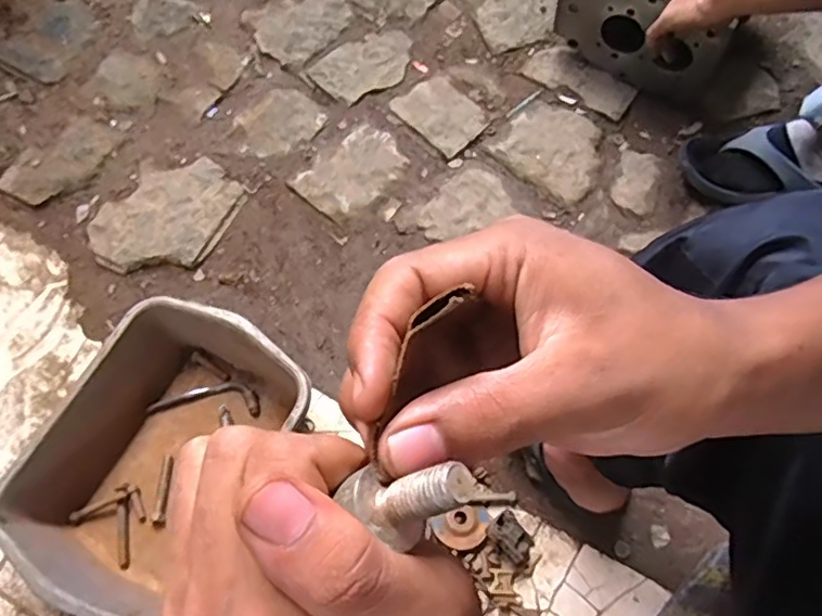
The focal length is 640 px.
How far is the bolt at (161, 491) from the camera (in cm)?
80.2
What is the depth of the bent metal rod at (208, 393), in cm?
85.0
